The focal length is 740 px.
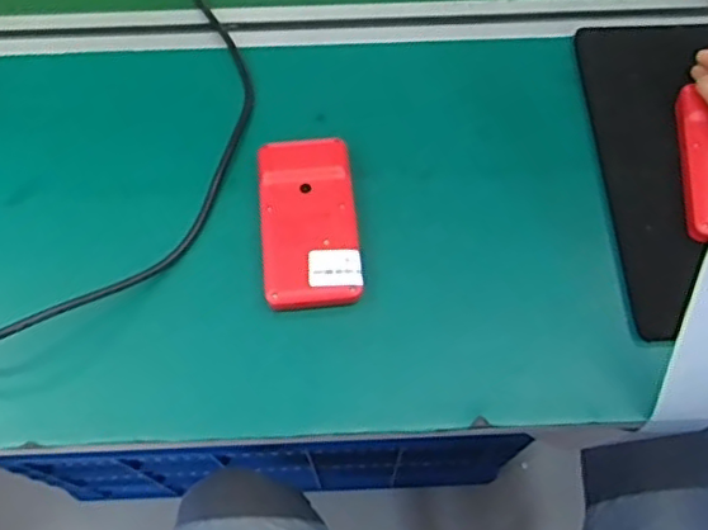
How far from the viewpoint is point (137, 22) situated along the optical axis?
0.589 metres

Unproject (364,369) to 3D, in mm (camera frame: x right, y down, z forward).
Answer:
(7, 66, 465)

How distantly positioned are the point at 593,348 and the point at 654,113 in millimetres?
189

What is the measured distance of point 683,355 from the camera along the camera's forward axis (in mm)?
414

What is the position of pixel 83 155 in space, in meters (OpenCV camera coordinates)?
(-0.194, -0.079, 0.528)

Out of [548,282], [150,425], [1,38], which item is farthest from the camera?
[1,38]

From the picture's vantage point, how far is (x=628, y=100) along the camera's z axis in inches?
21.64

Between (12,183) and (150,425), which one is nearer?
(150,425)

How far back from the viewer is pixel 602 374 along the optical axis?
0.468 m

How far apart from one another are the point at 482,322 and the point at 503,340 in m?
0.018

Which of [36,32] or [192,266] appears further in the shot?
[36,32]

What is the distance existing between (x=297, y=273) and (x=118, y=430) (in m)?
0.145

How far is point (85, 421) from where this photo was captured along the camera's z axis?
1.479ft

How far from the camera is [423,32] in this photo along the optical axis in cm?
57.7

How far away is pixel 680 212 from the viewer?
0.497m

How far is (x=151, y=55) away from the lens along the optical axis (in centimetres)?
55.6

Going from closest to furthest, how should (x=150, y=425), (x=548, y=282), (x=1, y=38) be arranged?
(x=150, y=425), (x=548, y=282), (x=1, y=38)

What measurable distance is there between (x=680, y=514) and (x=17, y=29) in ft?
2.189

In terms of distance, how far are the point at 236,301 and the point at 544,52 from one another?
0.991 feet

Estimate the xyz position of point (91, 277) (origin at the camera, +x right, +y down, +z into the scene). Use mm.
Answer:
(-178, 8, 499)

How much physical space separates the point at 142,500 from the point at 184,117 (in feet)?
2.422

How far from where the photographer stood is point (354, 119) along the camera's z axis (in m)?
0.543

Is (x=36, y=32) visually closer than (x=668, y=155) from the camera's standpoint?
No
